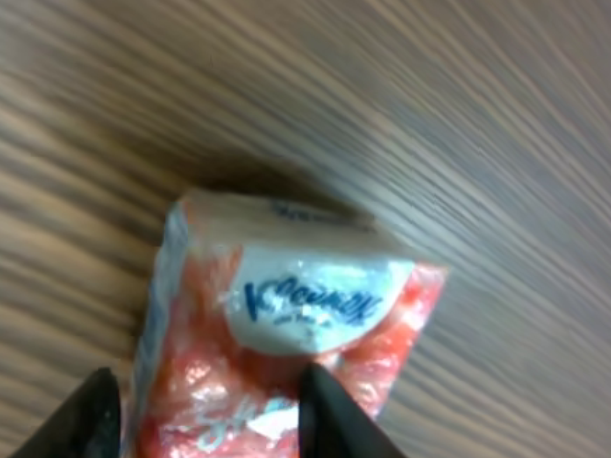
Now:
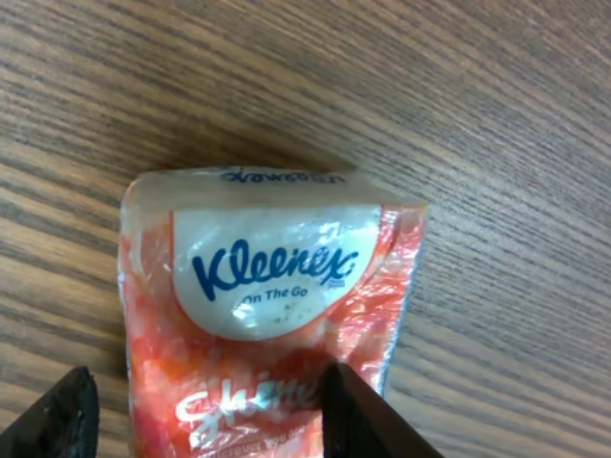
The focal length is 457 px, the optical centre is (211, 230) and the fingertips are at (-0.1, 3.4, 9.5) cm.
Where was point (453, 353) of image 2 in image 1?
[453, 375]
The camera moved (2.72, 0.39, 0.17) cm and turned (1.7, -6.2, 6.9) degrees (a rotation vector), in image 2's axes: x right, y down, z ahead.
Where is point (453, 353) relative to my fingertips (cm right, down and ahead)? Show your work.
Match in image 1: (453, 375)
Lens distortion: small
With the camera's turn undone = (453, 375) rotated by (-1.7, 6.2, -6.9) degrees = (541, 365)
Shift in x = 541 - 453 = 88 px
Pixels from centre = 541 - 211 = 330 px
Depth = (focal length * move right - pixels from centre * move ahead) / shift = (457 * 2.72 - 330 * 0.17) / 88 = (1243.04 - 56.1) / 88 = 1186.94 / 88 = 13.5 cm
Right of the camera = (x - centre x) * depth / focal length = (453 - 211) * 13.5 / 457 = 7.1 cm
Down from the camera = (y - centre y) * depth / focal length = (353 - 230) * 13.5 / 457 = 3.6 cm
Offset = (right, down, depth) - fingertips = (7.1, 3.6, 13.5) - (-0.1, 3.4, 9.5) = (7.2, 0.2, 4.0) cm
Between the fingers? no
